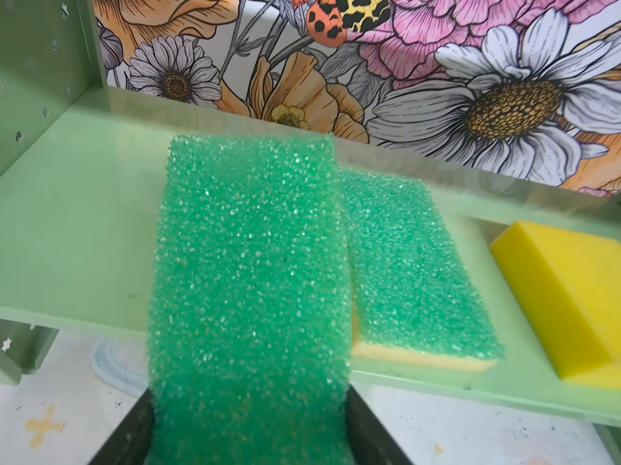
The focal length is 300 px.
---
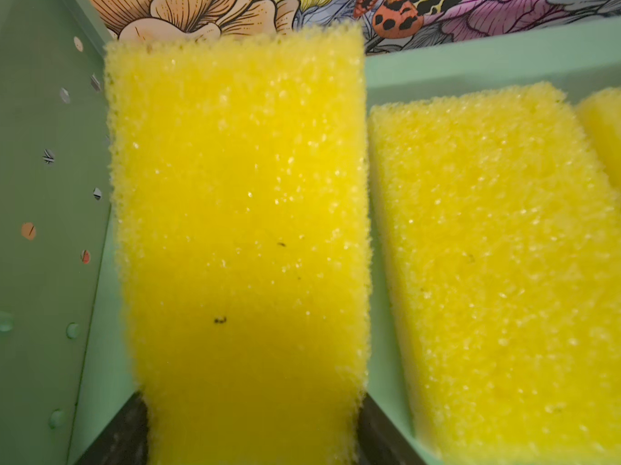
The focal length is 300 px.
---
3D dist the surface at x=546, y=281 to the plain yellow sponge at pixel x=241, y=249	93 millimeters
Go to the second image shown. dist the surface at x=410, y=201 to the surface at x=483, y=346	47 millimeters
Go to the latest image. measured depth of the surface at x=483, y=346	101 millimeters
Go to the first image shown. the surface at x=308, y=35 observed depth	374 millimeters
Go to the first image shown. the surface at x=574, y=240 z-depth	226 millimeters
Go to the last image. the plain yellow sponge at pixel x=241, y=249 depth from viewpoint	72 millimeters
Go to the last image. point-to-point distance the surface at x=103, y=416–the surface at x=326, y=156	126 millimeters
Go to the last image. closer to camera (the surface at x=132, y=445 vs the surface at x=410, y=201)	the surface at x=132, y=445
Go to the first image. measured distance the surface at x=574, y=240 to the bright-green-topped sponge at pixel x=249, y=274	224 millimeters
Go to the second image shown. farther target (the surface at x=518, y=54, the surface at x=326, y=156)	the surface at x=518, y=54
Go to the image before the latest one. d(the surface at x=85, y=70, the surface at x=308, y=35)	258 millimeters
